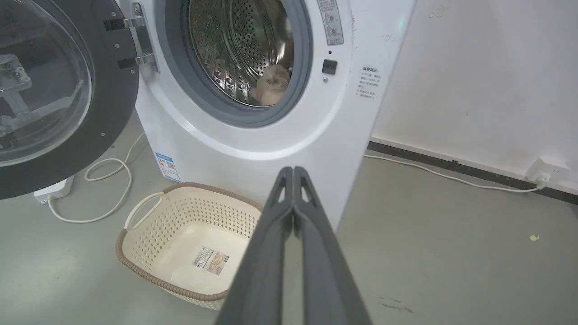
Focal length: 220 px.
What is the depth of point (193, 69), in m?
0.531
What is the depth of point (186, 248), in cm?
60.4
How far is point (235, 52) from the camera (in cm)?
81.8
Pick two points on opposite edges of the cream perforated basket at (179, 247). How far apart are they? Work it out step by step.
Real span ≈ 25.5 cm
Opposite edges: (162, 288), (206, 185)
Span in the image = sqrt((206 - 162)^2 + (288 - 185)^2) = 112 px
